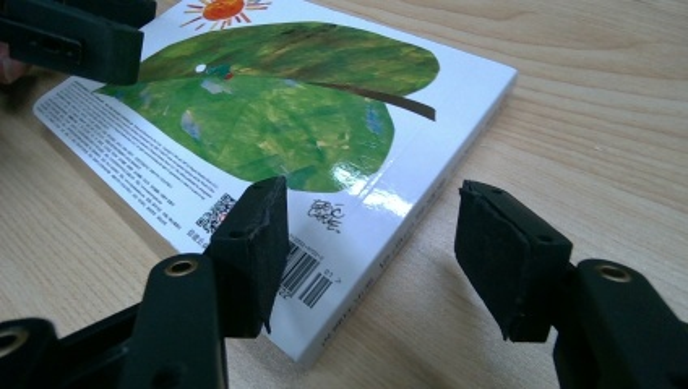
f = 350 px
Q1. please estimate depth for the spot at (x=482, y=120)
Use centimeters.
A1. Approx. 11.9 cm

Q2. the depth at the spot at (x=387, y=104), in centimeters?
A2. Approx. 12.6 cm

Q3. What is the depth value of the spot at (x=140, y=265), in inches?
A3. Approx. 5.1 in

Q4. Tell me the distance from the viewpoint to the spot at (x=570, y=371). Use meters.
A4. Approx. 0.061 m

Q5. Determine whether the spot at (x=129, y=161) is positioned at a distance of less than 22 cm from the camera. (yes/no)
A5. Yes

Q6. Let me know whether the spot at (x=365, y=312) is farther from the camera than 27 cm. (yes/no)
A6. No

